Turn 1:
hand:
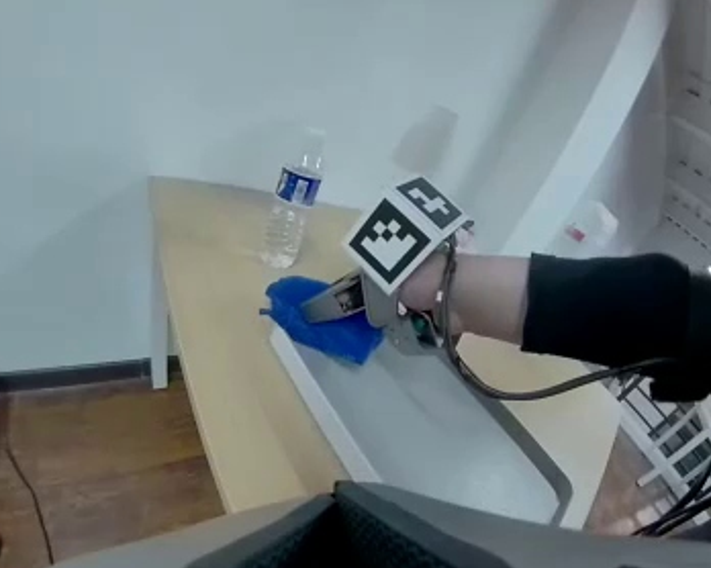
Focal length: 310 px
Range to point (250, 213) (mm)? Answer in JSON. {"value_mm": 686}
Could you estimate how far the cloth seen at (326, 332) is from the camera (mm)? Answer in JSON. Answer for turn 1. {"value_mm": 342}
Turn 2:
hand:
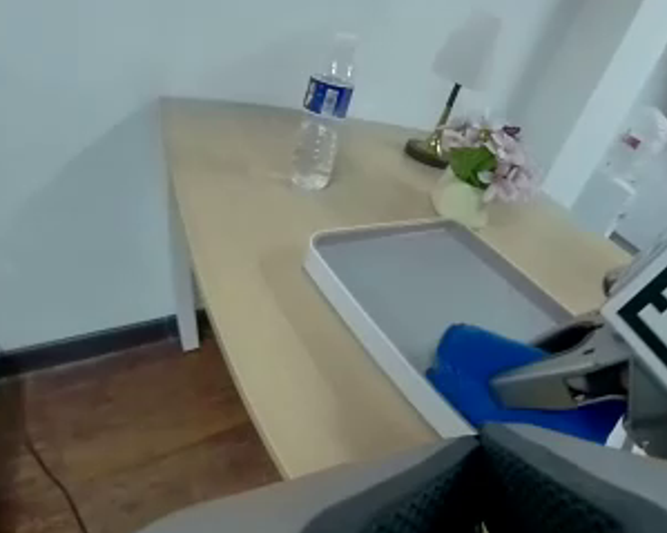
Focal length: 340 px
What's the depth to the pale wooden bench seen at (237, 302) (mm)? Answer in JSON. {"value_mm": 325}
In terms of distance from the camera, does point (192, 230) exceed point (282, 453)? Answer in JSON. {"value": true}
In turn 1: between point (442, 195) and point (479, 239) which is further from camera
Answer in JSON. {"value": "point (479, 239)"}
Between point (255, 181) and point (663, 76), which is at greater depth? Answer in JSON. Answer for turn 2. {"value": "point (663, 76)"}
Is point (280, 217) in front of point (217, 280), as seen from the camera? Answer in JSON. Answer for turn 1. {"value": false}
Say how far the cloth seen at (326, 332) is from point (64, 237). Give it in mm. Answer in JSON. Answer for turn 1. {"value_mm": 772}
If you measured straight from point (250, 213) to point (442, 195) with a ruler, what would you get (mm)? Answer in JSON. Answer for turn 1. {"value_mm": 526}
